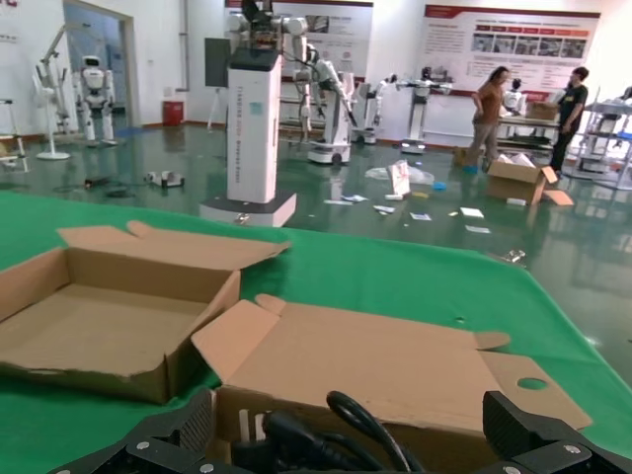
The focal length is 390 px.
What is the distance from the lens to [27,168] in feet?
13.56

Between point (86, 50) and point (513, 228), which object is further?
point (86, 50)

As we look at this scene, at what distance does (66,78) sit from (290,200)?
4279 mm

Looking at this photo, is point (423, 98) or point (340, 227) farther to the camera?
point (423, 98)

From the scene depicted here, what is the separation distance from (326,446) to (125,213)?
2.265 feet

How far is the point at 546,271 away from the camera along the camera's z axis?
104.10 inches

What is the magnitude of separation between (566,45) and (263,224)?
6.06 metres

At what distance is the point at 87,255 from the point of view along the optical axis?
1.678 feet

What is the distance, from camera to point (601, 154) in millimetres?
5539

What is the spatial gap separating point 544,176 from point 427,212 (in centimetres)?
170.2

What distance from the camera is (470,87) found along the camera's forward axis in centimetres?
633.6

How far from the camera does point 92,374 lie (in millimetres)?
313

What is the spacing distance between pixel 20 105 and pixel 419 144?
5.78 metres

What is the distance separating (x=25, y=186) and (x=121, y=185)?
834 mm

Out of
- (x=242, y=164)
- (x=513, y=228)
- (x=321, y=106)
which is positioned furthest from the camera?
(x=321, y=106)

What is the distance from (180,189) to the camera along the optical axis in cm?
385.7

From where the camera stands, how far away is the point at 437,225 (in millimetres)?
3382

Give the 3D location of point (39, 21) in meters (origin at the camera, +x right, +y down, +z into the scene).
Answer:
(-3.439, -2.685, 4.717)

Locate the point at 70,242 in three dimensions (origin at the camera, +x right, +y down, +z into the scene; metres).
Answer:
(-0.336, 0.005, 0.521)

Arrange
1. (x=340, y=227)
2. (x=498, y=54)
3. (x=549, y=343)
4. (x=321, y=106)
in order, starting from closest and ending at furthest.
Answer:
(x=549, y=343)
(x=340, y=227)
(x=321, y=106)
(x=498, y=54)

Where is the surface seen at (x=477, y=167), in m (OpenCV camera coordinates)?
(2.407, -1.083, 5.825)

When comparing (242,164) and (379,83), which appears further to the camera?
(379,83)

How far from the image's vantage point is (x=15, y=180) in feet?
12.23
